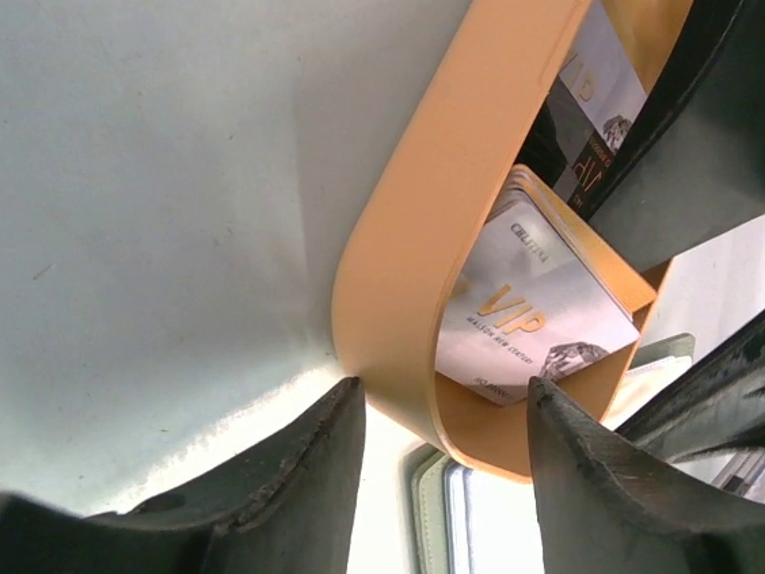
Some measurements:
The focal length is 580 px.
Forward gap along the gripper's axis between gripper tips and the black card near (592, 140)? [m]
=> 0.088
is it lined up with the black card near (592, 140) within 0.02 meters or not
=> Nope.
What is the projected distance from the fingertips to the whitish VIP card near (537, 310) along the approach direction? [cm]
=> 2.7
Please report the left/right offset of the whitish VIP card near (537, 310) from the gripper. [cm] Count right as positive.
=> 2.7
